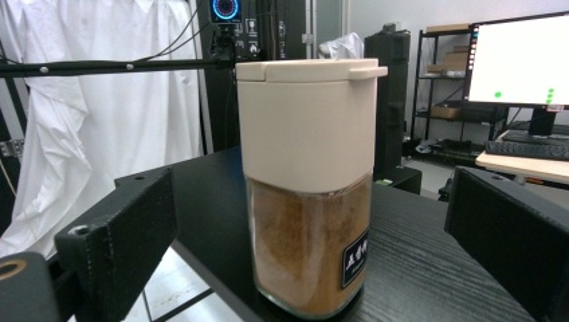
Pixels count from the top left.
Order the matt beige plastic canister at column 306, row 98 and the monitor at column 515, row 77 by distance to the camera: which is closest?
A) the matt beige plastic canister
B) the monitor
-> A)
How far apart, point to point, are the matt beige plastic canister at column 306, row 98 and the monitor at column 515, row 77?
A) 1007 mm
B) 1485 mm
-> B)
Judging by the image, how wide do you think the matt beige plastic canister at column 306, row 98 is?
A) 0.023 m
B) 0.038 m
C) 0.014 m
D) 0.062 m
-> D)
